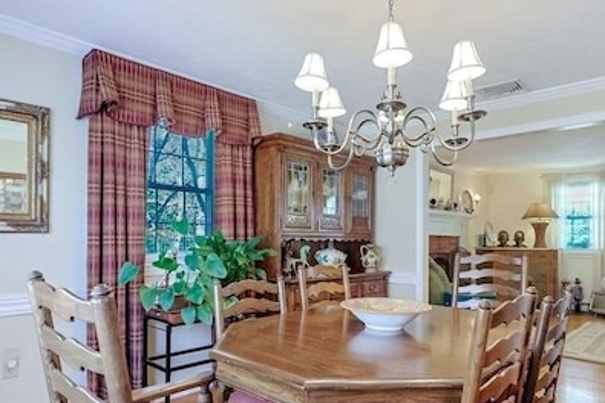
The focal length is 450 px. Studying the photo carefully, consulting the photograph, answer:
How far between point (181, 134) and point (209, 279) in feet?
3.55

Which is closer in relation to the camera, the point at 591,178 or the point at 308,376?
the point at 308,376

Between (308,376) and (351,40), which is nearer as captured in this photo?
(308,376)

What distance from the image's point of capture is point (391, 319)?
1.86 m

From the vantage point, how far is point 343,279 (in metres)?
2.63

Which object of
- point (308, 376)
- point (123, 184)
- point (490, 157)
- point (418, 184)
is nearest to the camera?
point (308, 376)

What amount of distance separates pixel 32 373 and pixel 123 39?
1987 millimetres

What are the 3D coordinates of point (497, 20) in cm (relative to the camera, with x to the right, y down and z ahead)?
(102, -94, 238)

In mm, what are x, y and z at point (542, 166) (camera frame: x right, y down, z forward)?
(3781, -542, 6988)

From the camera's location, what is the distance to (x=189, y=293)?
2.76m

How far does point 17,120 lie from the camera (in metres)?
2.57

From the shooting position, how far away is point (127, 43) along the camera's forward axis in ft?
9.03

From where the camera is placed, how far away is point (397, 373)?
4.48 feet

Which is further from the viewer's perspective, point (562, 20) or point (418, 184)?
point (418, 184)

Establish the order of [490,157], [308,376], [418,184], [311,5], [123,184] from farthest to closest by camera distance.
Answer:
[490,157] > [418,184] > [123,184] > [311,5] > [308,376]

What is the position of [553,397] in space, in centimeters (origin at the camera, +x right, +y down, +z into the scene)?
(107, 84, 185)

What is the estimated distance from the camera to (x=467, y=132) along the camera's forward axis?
4193 mm

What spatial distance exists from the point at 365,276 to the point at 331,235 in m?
0.51

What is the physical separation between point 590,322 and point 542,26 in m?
4.82

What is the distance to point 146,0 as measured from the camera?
7.41 feet

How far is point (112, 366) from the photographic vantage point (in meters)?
0.90

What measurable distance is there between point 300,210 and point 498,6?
6.77ft

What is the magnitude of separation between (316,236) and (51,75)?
7.29ft
